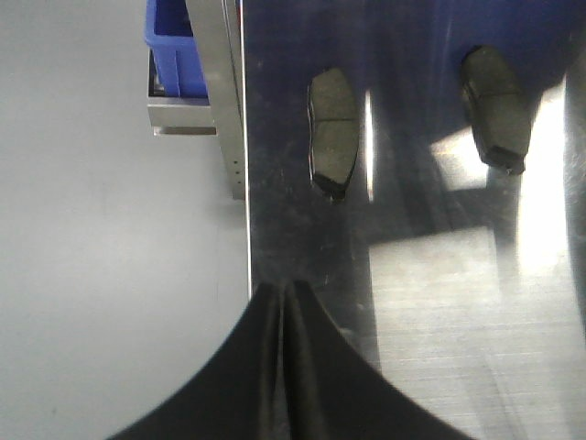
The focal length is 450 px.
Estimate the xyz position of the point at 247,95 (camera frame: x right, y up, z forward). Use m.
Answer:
(-0.026, 0.080, 0.346)

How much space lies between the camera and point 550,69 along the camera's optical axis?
1.176 feet

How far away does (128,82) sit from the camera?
132.4 centimetres

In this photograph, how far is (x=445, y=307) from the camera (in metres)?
0.281

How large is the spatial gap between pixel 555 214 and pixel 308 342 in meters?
0.286

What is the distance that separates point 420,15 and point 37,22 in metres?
1.423

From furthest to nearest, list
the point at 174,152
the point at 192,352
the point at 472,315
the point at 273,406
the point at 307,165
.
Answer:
the point at 174,152 > the point at 192,352 > the point at 307,165 > the point at 472,315 > the point at 273,406

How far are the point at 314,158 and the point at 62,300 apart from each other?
3.113ft

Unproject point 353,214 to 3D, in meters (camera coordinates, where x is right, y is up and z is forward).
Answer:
(0.049, -0.009, 0.306)

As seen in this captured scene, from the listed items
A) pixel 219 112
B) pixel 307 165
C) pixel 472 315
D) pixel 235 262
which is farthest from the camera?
pixel 235 262

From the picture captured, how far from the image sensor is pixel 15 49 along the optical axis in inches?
54.28

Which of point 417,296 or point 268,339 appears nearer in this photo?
point 268,339

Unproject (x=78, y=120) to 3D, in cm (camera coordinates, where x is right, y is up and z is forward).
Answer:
(-56.9, 22.4, 127.0)

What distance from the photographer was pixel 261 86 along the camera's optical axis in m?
0.349

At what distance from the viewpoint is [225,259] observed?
109.4 cm

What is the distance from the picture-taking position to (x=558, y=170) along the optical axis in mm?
321

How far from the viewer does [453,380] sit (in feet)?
0.864

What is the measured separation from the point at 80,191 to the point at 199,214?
320 millimetres

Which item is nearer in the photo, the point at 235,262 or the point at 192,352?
the point at 192,352

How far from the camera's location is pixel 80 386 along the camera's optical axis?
975 millimetres

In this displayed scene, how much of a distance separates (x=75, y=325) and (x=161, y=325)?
0.638 feet

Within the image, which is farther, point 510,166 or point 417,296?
point 510,166

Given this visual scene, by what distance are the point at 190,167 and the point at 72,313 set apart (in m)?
0.448
